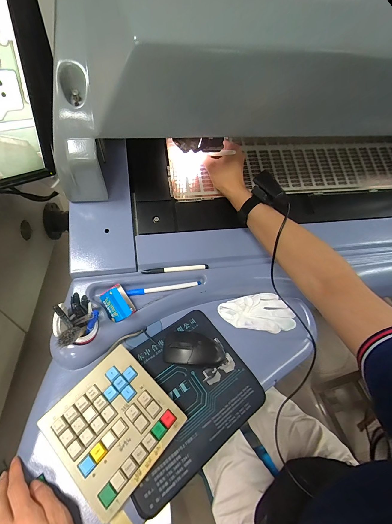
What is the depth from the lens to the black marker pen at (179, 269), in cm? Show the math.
Edge pixels: (141, 272), (208, 266)
Actual size across the view ≈ 13.5 cm
Size in the image = sqrt((208 - 141)^2 + (272 - 266)^2) = 67 px
Focal length ≈ 230 px
Distance from the camera = focal length * actual size / size in the image = 230 * 13.5 / 67 = 46.3 cm
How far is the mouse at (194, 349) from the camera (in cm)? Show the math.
Edge pixels: (163, 346), (225, 353)
Actual size across the view ≈ 11.4 cm
Size in the image = sqrt((225 - 163)^2 + (353 - 346)^2) = 62 px
Distance from the camera = focal length * actual size / size in the image = 230 * 11.4 / 62 = 42.3 cm
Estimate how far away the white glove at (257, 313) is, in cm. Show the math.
Edge pixels: (217, 309), (296, 322)
Actual size across the view ≈ 16.6 cm
Size in the image = sqrt((296 - 217)^2 + (322 - 309)^2) = 80 px
Distance from the camera = focal length * actual size / size in the image = 230 * 16.6 / 80 = 47.7 cm
